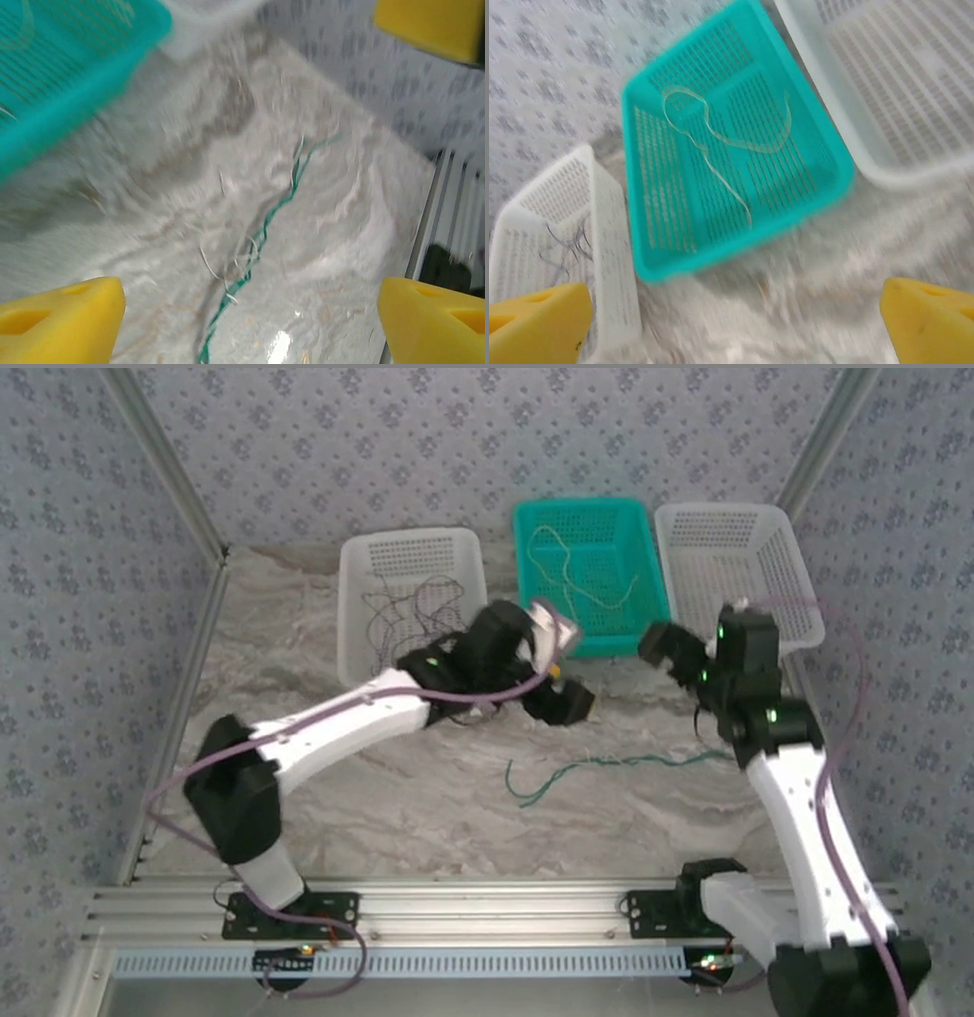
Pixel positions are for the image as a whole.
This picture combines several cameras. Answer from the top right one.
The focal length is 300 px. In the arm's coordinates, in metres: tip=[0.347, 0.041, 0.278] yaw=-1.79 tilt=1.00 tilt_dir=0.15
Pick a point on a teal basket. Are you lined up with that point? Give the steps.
Teal basket: at (632, 189)
Where the gripper would land if lowered vertically: (864, 314)
Gap right in the picture ≈ -0.242 m
Gap up in the picture ≈ 0.157 m
Picture right, in the arm's axes = (cos(yaw), sin(yaw)) = (cos(-1.79), sin(-1.79)) = (-0.217, -0.976)
Picture up, in the arm's axes = (-sin(yaw), cos(yaw)) = (0.976, -0.217)
Move = gap right · picture right + gap up · picture up = -0.242 · (-0.217, -0.976) + 0.157 · (0.976, -0.217) = (0.206, 0.202) m
New position = tip + move = (0.347, 0.041) + (0.206, 0.202) = (0.553, 0.243) m
Length of the move = √(0.206² + 0.202²) = 0.289 m
Lined up (within 0.02 m)? 0.289 ≥ 0.02, so no
